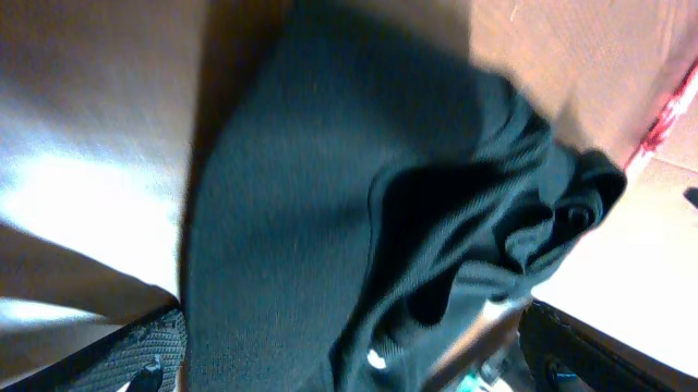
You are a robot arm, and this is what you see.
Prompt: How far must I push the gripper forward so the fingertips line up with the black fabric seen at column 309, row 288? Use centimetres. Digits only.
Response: 2

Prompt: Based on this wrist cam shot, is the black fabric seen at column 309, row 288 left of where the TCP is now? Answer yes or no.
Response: yes

